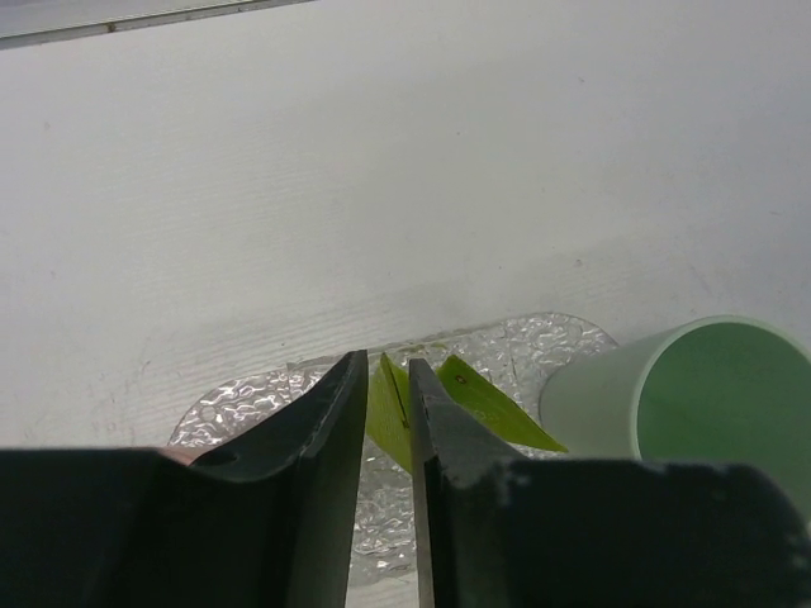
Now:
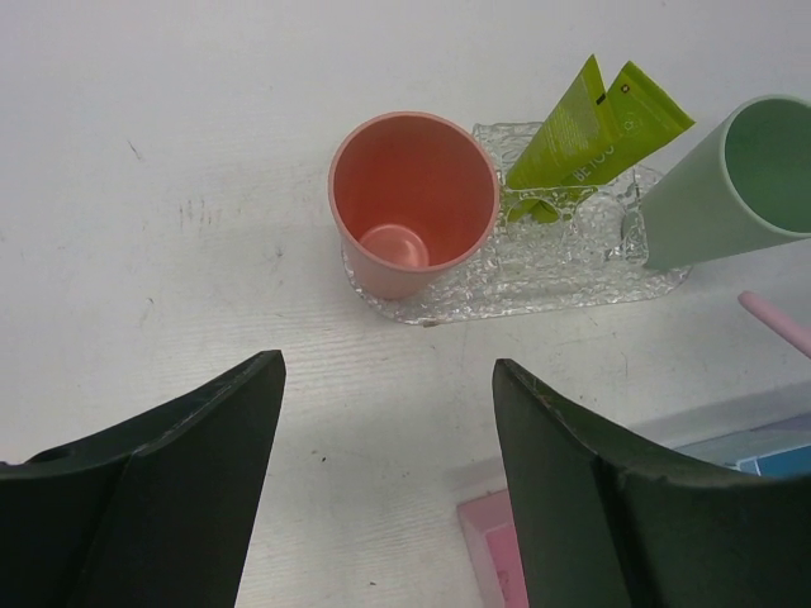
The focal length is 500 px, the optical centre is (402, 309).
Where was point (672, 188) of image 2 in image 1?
[582, 416]
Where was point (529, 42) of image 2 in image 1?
[403, 159]
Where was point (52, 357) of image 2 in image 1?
out of view
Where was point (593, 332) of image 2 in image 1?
hidden
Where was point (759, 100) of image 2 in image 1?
[688, 331]
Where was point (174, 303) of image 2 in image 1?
out of view
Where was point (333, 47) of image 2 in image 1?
[137, 204]
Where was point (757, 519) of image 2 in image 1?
on the gripper
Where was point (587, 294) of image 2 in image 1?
hidden
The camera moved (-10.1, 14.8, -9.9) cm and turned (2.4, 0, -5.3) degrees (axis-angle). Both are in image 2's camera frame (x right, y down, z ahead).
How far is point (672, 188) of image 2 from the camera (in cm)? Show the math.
Match in image 1: (582, 416)
Lens distortion: small
With the camera's turn undone = (582, 416) rotated by (-2.4, 0, 5.3) degrees = (572, 455)
Disparity in y = 455 - 188 = 267 px
Pixels from centre = 455 - 309 = 146 px
Depth = (focal length * move down - pixels from centre * move ahead) / disparity = (500 * 14.8 - 146 * (-9.9)) / 267 = (7400 - (-1445.4)) / 267 = 8845.4 / 267 = 33.1 cm
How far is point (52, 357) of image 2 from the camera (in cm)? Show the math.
Match in image 1: out of view, so can't triangulate
Depth by eye: about 34.0 cm
